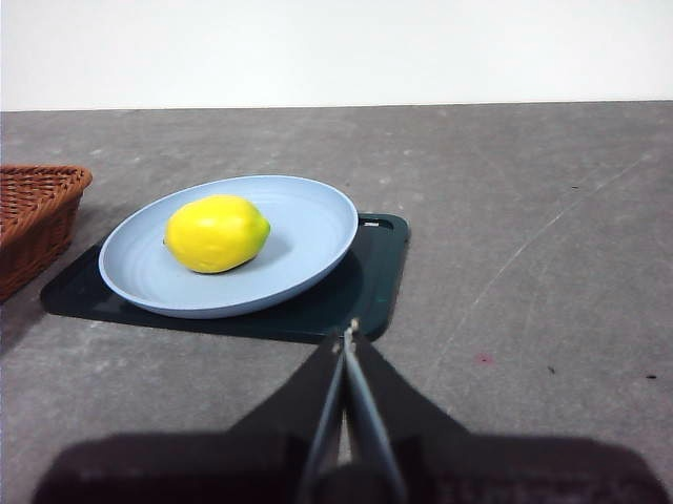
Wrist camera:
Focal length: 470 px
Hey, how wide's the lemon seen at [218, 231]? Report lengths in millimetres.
Around 70 millimetres
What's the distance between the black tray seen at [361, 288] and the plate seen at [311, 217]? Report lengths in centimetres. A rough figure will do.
Around 10 centimetres
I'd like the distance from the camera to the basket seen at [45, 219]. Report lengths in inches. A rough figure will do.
Around 15 inches
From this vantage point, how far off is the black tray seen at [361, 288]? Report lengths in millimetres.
Around 344 millimetres
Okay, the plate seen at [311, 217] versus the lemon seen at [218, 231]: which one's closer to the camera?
The lemon
